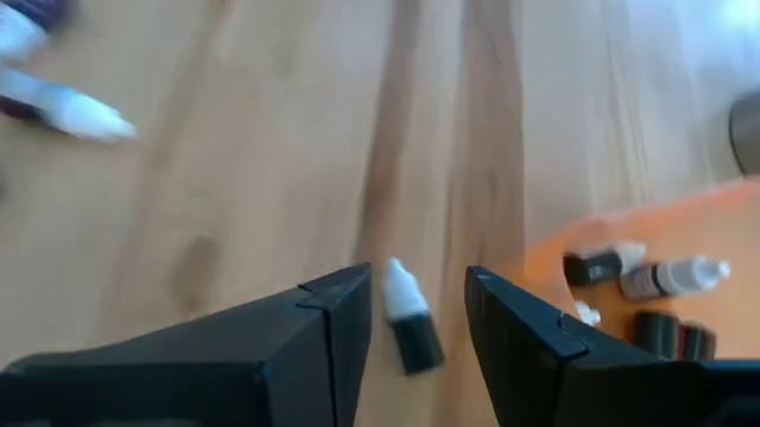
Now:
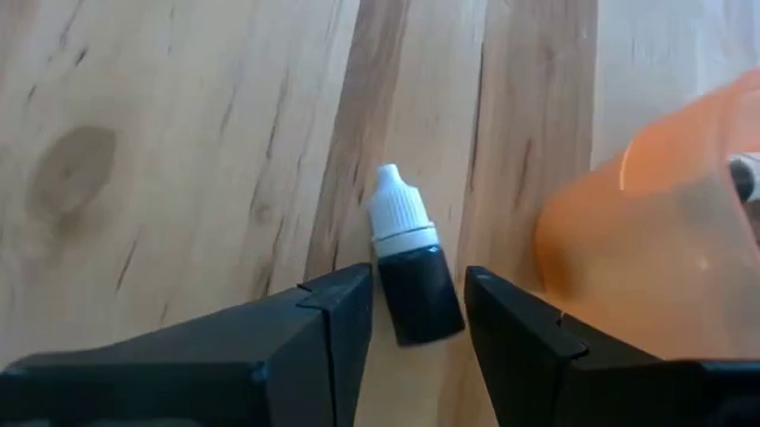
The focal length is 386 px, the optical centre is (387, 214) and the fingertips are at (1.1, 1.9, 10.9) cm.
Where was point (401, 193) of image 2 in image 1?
[403, 277]
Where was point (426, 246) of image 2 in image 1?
[419, 311]
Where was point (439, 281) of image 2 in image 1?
[430, 337]
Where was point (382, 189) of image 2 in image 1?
[391, 274]
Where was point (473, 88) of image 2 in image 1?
[444, 202]
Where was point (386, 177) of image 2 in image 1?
[392, 266]
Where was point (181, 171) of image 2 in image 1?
[260, 270]
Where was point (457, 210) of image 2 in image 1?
[436, 291]
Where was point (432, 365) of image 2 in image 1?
[425, 389]
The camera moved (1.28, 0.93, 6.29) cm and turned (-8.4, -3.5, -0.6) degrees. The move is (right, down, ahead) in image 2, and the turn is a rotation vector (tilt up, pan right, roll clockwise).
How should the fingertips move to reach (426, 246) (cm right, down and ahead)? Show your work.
Same point in image 1: (419, 311)
Lens distortion: small
Corrected for the turn = (419, 311) rotated by (8.4, 3.5, 0.6) degrees = (441, 253)
Shift in x = 441 − 426 = 15 px
Pixels from centre = 441 − 387 = 54 px
Depth = (focal length × move right − pixels from centre × move ahead) ÷ shift = (386 × 1.28 − 54 × 6.29) ÷ 15 = (494.08 − 339.66) ÷ 15 = 154.42 ÷ 15 = 10.3 cm
Right of the camera = (x − centre x) × depth ÷ focal length = (426 − 387) × 10.3 ÷ 386 = 1.0 cm
Down from the camera = (y − centre y) × depth ÷ focal length = (246 − 214) × 10.3 ÷ 386 = 0.9 cm
From the fingertips = (right, down, depth) − fingertips = (1.0, 0.9, 10.3) − (1.1, 1.9, 10.9) = (-0.1, -1.0, -0.6) cm
Between the fingers? maybe
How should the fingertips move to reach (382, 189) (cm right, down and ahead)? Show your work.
Same point in image 1: (391, 274)
Lens distortion: small
Corrected for the turn = (391, 274) rotated by (8.4, 3.5, 0.6) degrees = (414, 217)
Shift in x = 414 − 382 = 32 px
Pixels from centre = 414 − 387 = 27 px
Depth = (focal length × move right − pixels from centre × move ahead) ÷ shift = (386 × 1.28 − 27 × 6.29) ÷ 32 = (494.08 − 169.83) ÷ 32 = 324.25 ÷ 32 = 10.1 cm
Right of the camera = (x − centre x) × depth ÷ focal length = (382 − 387) × 10.1 ÷ 386 = -0.1 cm
Down from the camera = (y − centre y) × depth ÷ focal length = (189 − 214) × 10.1 ÷ 386 = -0.7 cm
From the fingertips = (right, down, depth) − fingertips = (-0.1, -0.7, 10.1) − (1.1, 1.9, 10.9) = (-1.2, -2.6, -0.8) cm
Between the fingers? no
